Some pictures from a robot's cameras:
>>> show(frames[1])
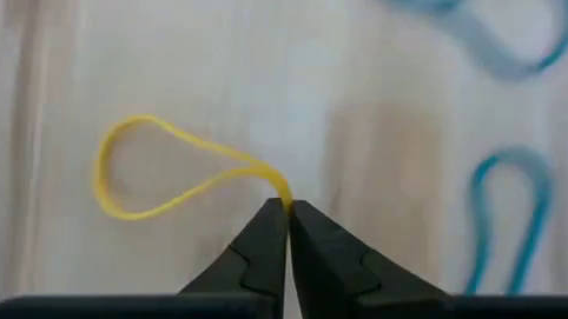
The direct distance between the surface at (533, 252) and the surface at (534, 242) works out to 0.4 cm.
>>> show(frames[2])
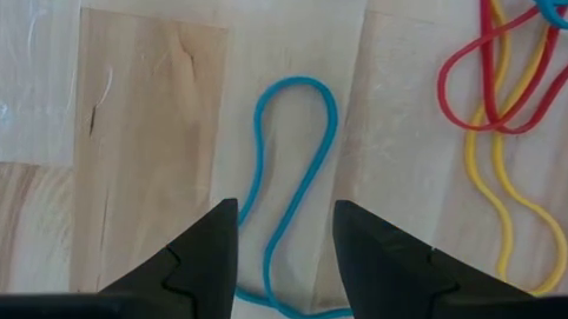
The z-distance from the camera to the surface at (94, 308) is 3.3 cm.
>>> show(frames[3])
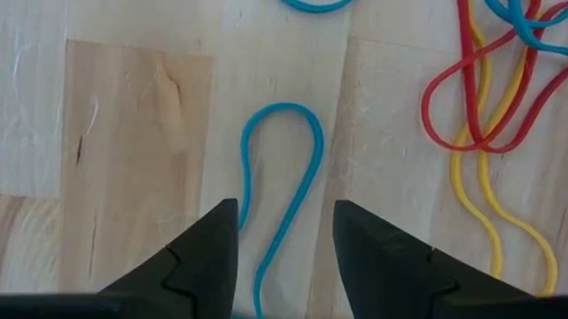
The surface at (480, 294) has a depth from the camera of 6.0 cm.
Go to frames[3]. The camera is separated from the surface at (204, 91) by 11.8 cm.
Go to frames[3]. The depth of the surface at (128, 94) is 11.2 cm.
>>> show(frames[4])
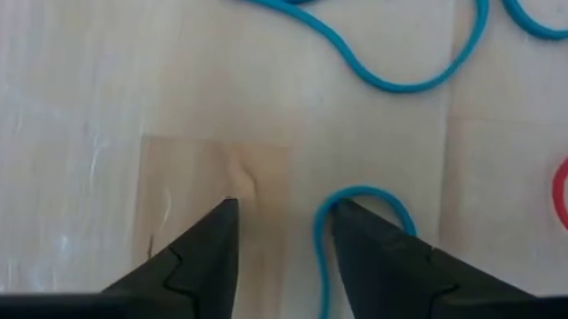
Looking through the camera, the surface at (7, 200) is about 10.7 cm away.
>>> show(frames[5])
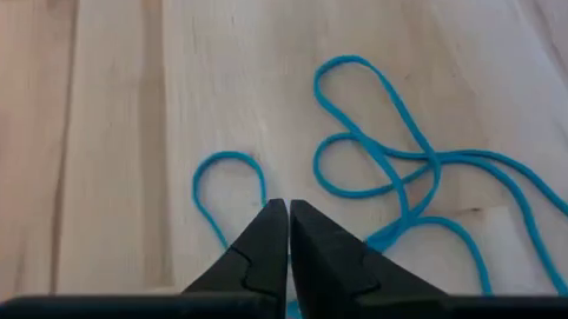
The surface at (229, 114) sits 16.5 cm from the camera.
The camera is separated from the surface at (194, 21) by 18.4 cm.
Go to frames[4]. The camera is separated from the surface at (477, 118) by 11.8 cm.
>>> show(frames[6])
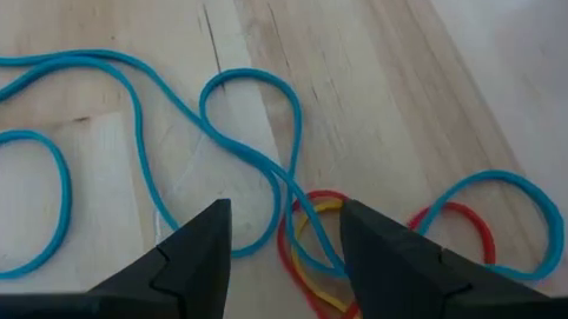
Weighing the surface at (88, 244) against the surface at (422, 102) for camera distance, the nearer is the surface at (88, 244).
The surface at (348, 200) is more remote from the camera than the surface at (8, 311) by 7.9 cm.
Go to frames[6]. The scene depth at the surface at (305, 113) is 12.7 cm.
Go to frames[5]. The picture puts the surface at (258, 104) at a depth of 16.8 cm.
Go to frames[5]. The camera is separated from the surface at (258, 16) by 18.6 cm.
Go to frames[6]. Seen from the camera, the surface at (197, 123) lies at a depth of 12.1 cm.
